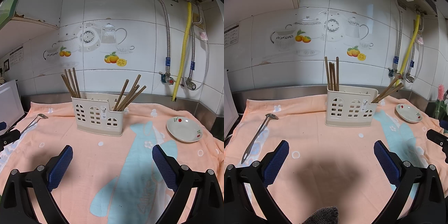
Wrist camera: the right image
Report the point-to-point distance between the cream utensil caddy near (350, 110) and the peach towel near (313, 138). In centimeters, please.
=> It's about 16.0 centimetres.
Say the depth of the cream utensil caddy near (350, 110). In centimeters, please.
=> Approximately 37.4 centimetres.
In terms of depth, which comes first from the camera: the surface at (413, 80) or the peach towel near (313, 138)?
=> That's the peach towel near (313, 138).
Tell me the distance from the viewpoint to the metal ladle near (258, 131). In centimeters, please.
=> 29.4 centimetres from the camera.
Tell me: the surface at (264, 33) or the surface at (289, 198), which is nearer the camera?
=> The nearer one is the surface at (289, 198).
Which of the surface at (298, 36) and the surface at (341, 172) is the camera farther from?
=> The surface at (298, 36), it's more distant.
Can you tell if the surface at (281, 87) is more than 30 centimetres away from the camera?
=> Yes.
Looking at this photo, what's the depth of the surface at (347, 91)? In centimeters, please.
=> That's 39.8 centimetres.
